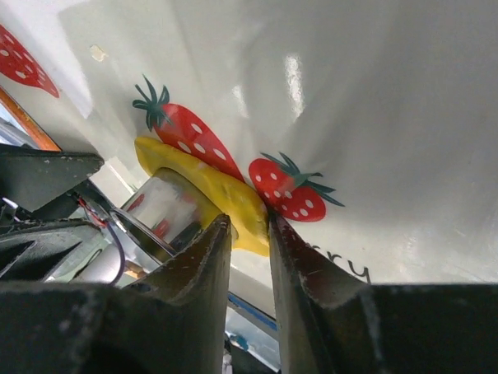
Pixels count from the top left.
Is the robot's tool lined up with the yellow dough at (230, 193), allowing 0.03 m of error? Yes
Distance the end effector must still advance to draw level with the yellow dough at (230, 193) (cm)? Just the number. 0.5
